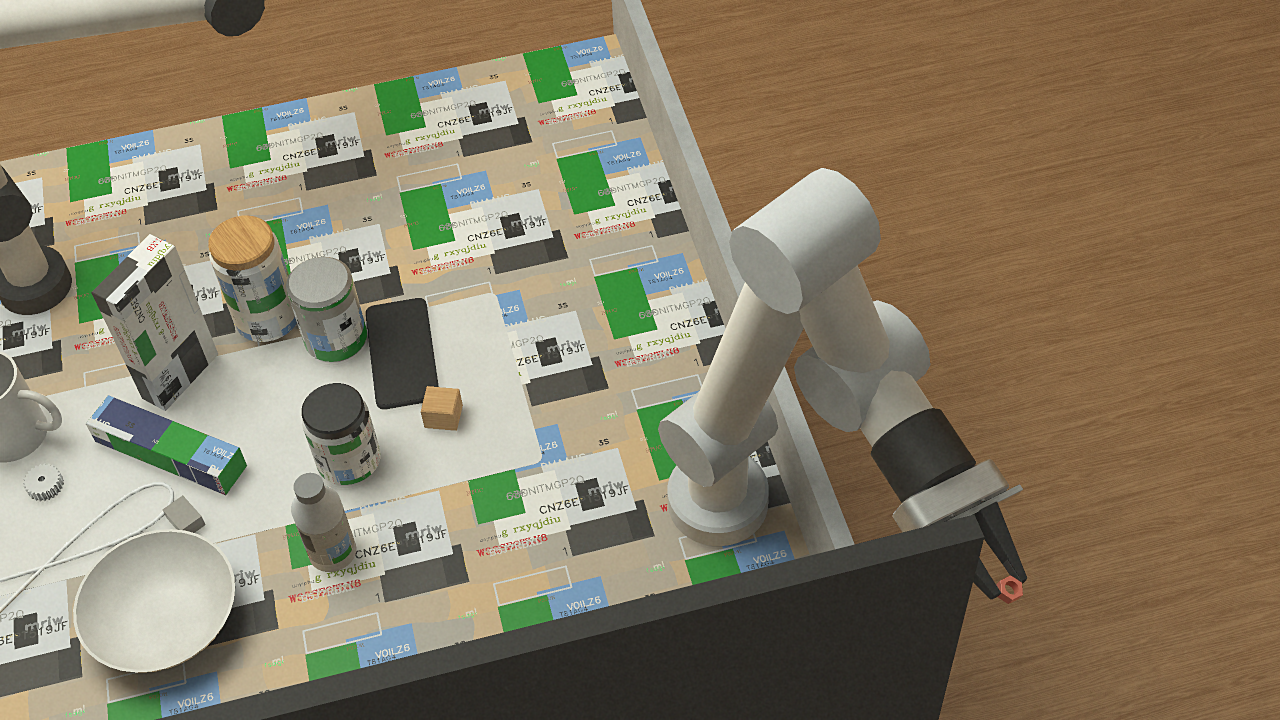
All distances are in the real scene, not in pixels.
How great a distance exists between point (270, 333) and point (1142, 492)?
140.1 centimetres

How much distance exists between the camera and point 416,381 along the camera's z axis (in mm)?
1903

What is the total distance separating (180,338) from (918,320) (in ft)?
4.49

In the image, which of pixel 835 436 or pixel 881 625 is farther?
pixel 835 436

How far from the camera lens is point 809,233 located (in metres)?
1.29

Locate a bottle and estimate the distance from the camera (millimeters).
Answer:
[322,524], 1694 millimeters

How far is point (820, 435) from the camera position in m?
2.68

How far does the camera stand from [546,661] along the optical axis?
1.19 m

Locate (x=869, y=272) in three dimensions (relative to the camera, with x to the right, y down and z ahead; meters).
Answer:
(0.397, -0.152, 2.880)

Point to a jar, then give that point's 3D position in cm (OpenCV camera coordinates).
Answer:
(252, 277), at (-43.3, -9.2, 185.7)

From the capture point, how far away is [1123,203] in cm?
295.3

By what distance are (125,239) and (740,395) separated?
0.92m

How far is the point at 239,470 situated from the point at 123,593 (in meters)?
0.18

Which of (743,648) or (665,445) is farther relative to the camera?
(665,445)

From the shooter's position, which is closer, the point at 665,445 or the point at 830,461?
the point at 665,445

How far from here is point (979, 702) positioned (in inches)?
94.31

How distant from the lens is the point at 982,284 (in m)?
2.85

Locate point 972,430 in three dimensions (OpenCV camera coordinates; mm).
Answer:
(535, 113, 2676)

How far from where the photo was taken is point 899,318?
1.47 metres
